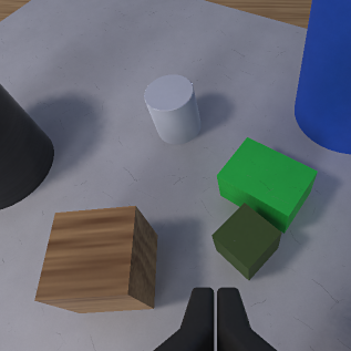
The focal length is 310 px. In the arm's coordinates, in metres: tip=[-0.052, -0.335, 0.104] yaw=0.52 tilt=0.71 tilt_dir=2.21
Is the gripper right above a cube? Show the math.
Cube: at (246, 240)
Going straight down, the gripper lands at: (231, 335)
Offset right in the picture ~ 0.012 m
Offset up in the picture ~ 0.046 m
Picture right, in the arm's axes = (cos(yaw), sin(yaw)) = (cos(0.52), sin(0.52)) = (0.868, 0.497)
Picture up, in the arm's axes = (-sin(yaw), cos(yaw)) = (-0.497, 0.868)
Move = offset right * picture right + offset up * picture up = 0.012 * (0.868, 0.497) + 0.046 * (-0.497, 0.868) = (-0.012, 0.046) m
New position = tip + move = (-0.052, -0.335) + (-0.012, 0.046) = (-0.064, -0.289) m
Length of the move = sqrt((-0.012)**2 + 0.046**2) = 0.048 m
Lined up (within 0.02 m)? 0.048 >= 0.02, so no
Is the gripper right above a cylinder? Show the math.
Cylinder: at (173, 109)
Going straight down, the gripper lands at: (231, 335)
Offset right in the picture ~ -0.035 m
Offset up in the picture ~ 0.140 m
Picture right, in the arm's axes = (cos(yaw), sin(yaw)) = (cos(0.52), sin(0.52)) = (0.868, 0.497)
Picture up, in the arm's axes = (-sin(yaw), cos(yaw)) = (-0.497, 0.868)
Move = offset right * picture right + offset up * picture up = -0.035 * (0.868, 0.497) + 0.140 * (-0.497, 0.868) = (-0.100, 0.104) m
New position = tip + move = (-0.052, -0.335) + (-0.100, 0.104) = (-0.152, -0.231) m
Length of the move = sqrt((-0.100)**2 + 0.104**2) = 0.144 m
Lined up (within 0.02 m)? 0.144 >= 0.02, so no
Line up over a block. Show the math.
Block: at (100, 261)
Going straight down, the gripper lands at: (231, 335)
Offset right in the picture ~ -0.064 m
Offset up in the picture ~ 0.031 m
Picture right, in the arm's axes = (cos(yaw), sin(yaw)) = (cos(0.52), sin(0.52)) = (0.868, 0.497)
Picture up, in the arm's axes = (-sin(yaw), cos(yaw)) = (-0.497, 0.868)
Move = offset right * picture right + offset up * picture up = -0.064 * (0.868, 0.497) + 0.031 * (-0.497, 0.868) = (-0.071, -0.005) m
New position = tip + move = (-0.052, -0.335) + (-0.071, -0.005) = (-0.123, -0.340) m
Length of the move = sqrt((-0.071)**2 + (-0.005)**2) = 0.071 m
Lined up to begin with (within 0.02 m)? 0.071 >= 0.02, so no
